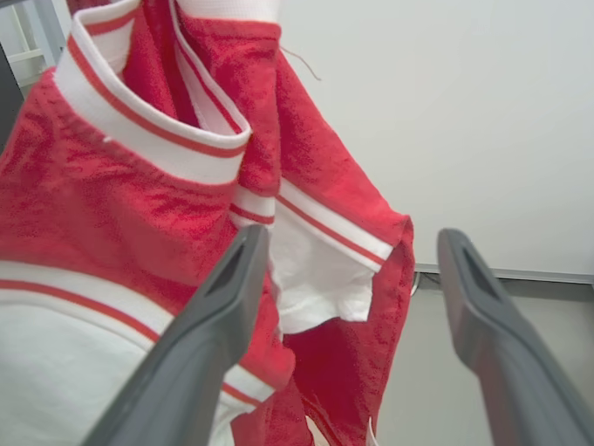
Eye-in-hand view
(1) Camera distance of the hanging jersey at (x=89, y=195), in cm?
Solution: 12.8 centimeters.
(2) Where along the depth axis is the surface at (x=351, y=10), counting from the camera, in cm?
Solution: 60.2 centimeters.
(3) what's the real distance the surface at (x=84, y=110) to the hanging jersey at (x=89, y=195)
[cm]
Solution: 2.3 centimeters.
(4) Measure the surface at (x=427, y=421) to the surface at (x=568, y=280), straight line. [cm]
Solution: 36.6 centimeters.
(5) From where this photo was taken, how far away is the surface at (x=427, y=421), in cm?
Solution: 60.9 centimeters.
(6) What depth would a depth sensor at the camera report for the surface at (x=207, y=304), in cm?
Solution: 8.4 centimeters.
